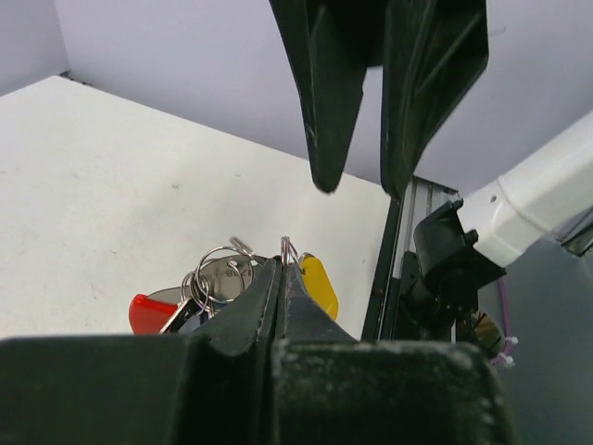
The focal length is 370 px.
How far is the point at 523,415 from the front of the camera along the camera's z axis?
38.7cm

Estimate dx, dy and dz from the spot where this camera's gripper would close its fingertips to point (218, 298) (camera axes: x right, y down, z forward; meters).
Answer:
(-0.028, 0.013, 0.007)

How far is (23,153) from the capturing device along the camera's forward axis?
538 millimetres

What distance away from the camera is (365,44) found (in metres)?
0.174

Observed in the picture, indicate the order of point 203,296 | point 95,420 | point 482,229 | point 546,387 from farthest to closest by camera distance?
point 546,387, point 482,229, point 203,296, point 95,420

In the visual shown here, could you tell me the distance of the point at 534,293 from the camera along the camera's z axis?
524 mm

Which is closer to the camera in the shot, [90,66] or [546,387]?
[546,387]

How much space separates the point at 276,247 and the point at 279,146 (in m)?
0.295

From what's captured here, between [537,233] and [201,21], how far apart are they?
601 mm

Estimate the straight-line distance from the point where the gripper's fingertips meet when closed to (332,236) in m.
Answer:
0.386

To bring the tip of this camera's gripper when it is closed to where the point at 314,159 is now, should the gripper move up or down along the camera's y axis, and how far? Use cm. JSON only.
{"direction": "up", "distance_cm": 4.5}

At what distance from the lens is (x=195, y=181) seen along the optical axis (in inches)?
22.22

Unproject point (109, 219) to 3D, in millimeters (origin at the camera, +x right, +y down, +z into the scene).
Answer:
(-243, -10, 477)

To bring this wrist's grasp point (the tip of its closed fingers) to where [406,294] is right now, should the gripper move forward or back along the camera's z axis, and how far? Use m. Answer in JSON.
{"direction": "forward", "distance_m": 0.305}

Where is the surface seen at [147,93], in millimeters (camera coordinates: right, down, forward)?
(-302, -275, 745)

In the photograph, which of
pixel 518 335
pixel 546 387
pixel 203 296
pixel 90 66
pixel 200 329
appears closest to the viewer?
pixel 200 329

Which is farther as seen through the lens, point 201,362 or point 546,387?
point 546,387

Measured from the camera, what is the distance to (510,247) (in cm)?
32.6

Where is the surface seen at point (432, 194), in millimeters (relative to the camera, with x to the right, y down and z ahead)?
(250, -59, 660)

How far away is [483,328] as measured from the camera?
0.460 metres

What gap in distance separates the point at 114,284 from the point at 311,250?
248 mm

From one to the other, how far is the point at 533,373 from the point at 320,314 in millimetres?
462

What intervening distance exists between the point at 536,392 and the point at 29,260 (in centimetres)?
59.7

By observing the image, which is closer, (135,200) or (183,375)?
(183,375)

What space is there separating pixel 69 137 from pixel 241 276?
57.4 centimetres

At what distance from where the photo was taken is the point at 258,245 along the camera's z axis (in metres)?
0.492

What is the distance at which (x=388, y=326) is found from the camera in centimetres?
43.3
